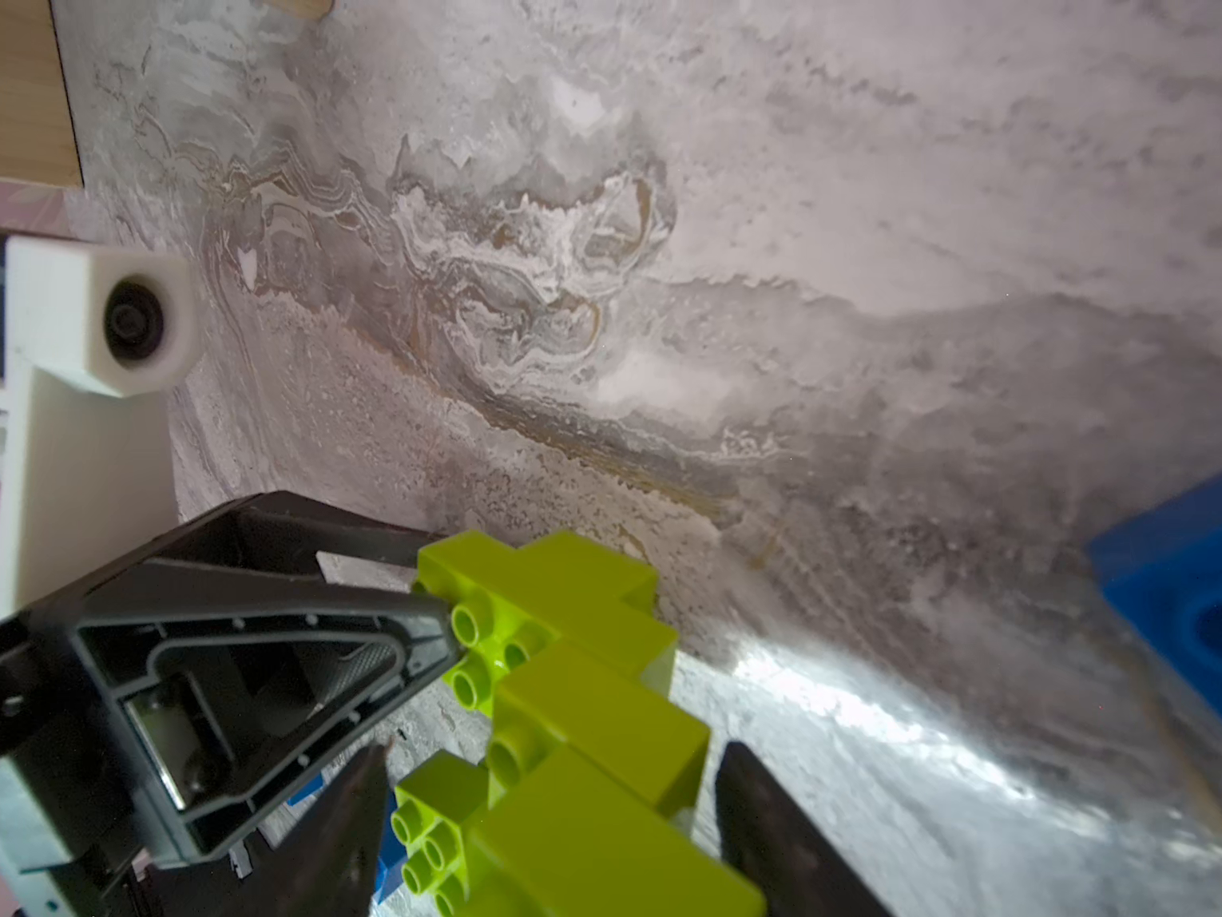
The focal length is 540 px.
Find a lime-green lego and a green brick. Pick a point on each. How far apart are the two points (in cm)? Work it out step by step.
Lime-green lego: pixel (561, 704), depth ≈ 9.1 cm
Green brick: pixel (539, 593), depth ≈ 12.0 cm
Difference in the image plane ≈ 1.2 cm
Depth difference = 12.0 - 9.1 = 2.9 cm
Straight-line distance = sqrt(difference in the image plane^2 + depth difference^2) = sqrt(1.2^2 + 2.9^2) = 3.1 cm
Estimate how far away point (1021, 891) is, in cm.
9.7
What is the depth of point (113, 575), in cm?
13.6
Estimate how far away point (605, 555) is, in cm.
13.7
